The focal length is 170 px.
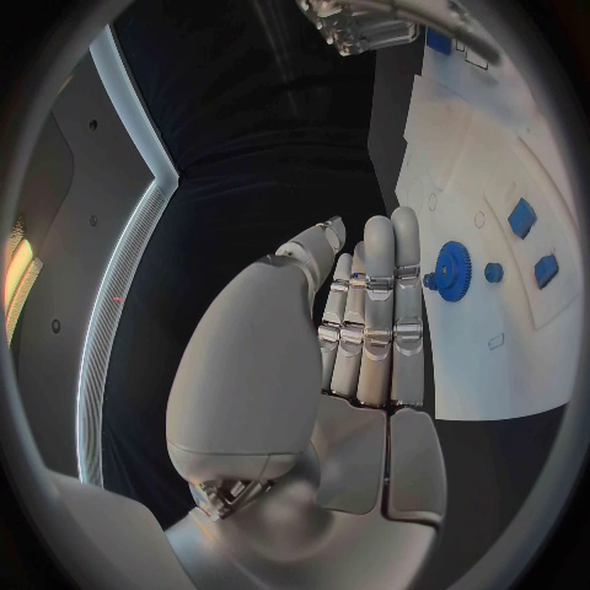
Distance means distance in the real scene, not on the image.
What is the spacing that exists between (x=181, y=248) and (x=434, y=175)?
1229 millimetres

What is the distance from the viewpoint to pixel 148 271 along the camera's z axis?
93.8 cm

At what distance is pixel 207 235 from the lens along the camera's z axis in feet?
2.997

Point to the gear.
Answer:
(452, 272)

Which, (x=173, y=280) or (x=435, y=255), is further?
(x=173, y=280)

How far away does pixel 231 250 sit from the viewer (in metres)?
0.840

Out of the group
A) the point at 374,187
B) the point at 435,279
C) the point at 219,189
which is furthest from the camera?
the point at 219,189

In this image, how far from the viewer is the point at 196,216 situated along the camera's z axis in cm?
99.4

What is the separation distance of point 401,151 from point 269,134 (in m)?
0.988

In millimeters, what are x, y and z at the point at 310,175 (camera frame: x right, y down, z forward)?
(74, -566, 890)

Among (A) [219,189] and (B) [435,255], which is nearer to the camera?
(B) [435,255]

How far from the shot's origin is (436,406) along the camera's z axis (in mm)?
175

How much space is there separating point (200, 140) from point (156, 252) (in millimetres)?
814

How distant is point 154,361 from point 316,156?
54.13 inches

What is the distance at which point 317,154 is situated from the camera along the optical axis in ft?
2.921

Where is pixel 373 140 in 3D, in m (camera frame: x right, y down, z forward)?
(0.252, -0.415, 0.437)

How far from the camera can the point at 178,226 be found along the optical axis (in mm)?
1004

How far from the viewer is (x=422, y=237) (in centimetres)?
23.6
